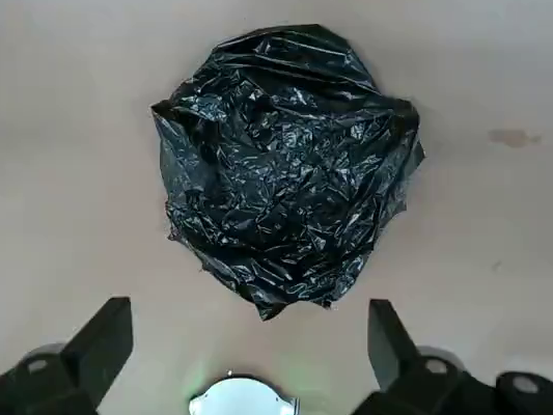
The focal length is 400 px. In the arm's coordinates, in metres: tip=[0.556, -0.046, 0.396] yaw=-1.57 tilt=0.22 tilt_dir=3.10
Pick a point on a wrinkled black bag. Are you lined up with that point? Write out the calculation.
Wrinkled black bag: at (288, 159)
Where the gripper would land: (274, 113)
Gap right in the image ≈ 0.019 m
Gap up in the image ≈ -0.066 m
Image right, in the arm's axes = (cos(yaw), sin(yaw)) = (cos(-1.57), sin(-1.57)) = (0.001, -1.000)
Image up, in the arm's axes = (-sin(yaw), cos(yaw)) = (1.000, 0.001)
Move = gap right × image right + gap up × image up = 0.019 × (0.001, -1.000) + (-0.066) × (1.000, 0.001) = (-0.066, -0.019) m
Target = tip + move = (0.556, -0.046) + (-0.066, -0.019) = (0.490, -0.065) m
Length of the move = √((-0.066)² + (-0.019)²) = 0.069 m
Lined up (within 0.02 m)? 0.069 ≥ 0.02, so no
